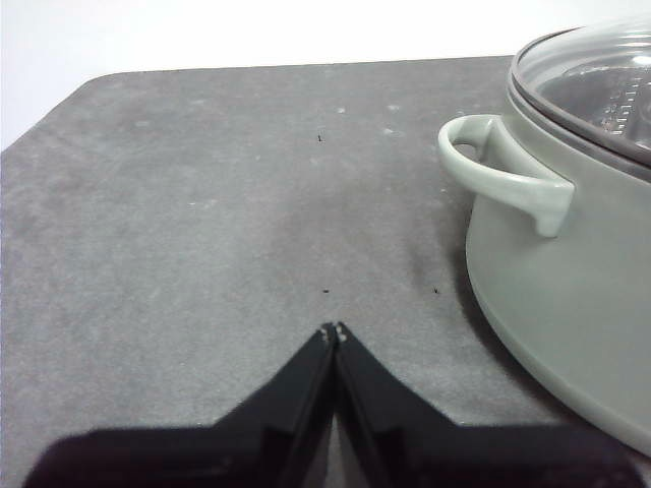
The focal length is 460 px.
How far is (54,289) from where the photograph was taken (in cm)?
32.3

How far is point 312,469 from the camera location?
9.4 cm

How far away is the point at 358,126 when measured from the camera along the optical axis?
0.53 m

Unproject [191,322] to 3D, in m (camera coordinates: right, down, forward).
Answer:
(-0.089, 0.049, 0.292)

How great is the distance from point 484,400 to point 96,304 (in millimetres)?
249

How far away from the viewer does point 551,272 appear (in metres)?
0.19

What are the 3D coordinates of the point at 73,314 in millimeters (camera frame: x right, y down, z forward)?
(-169, 46, 302)

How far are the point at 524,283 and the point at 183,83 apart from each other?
0.62 meters

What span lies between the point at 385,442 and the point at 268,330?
0.22m

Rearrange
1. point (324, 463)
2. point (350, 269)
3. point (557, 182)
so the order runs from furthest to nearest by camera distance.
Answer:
point (350, 269) > point (557, 182) > point (324, 463)

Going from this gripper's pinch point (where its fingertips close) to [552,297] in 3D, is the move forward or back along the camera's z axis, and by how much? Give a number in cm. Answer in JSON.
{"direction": "forward", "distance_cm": 6.5}

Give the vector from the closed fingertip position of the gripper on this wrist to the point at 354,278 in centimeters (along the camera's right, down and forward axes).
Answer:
(1.5, -0.4, 18.8)

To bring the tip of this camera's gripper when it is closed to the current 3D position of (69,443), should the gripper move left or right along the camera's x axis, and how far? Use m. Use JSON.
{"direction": "left", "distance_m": 0.031}

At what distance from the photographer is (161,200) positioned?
0.41 metres

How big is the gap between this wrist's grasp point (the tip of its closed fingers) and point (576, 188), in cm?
11.1

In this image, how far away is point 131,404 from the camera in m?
0.25

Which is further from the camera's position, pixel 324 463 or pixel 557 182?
pixel 557 182

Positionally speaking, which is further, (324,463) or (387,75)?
(387,75)

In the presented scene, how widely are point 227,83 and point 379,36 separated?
257mm

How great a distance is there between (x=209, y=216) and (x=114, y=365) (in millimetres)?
157

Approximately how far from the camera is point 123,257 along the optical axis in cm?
34.8

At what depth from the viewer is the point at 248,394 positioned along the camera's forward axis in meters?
0.25

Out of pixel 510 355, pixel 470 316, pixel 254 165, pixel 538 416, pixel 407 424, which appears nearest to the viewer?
pixel 407 424

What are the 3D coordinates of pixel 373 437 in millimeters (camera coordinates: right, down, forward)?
(6, 31, 74)

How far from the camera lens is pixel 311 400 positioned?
88mm

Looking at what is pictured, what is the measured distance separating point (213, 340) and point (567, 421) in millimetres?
197

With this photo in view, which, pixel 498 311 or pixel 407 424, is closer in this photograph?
pixel 407 424
